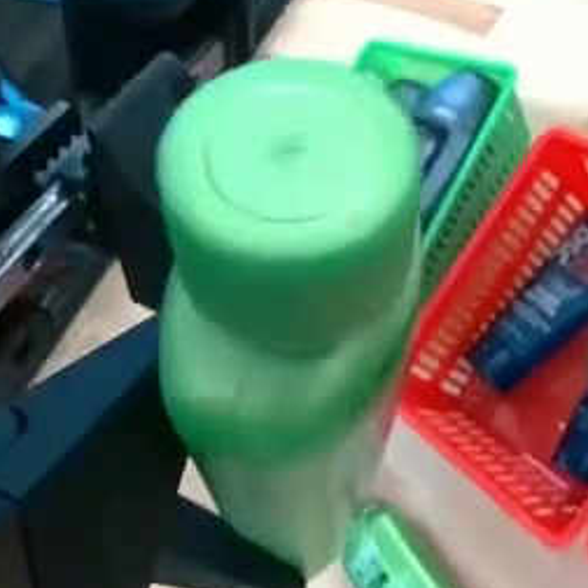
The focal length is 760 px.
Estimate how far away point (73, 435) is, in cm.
6.8
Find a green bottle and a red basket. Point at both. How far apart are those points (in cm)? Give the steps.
Green bottle: at (290, 145), depth ≈ 6.9 cm
Red basket: at (493, 430), depth ≈ 37.3 cm
Difference in the image plane ≈ 13.7 cm
Depth difference = 37.3 − 6.9 = 30.4 cm
Straight-line distance = √(difference in the image plane² + depth difference²) = √(13.7² + 30.4²) = 33.3 cm
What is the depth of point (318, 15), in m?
0.60
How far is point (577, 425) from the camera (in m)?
0.32
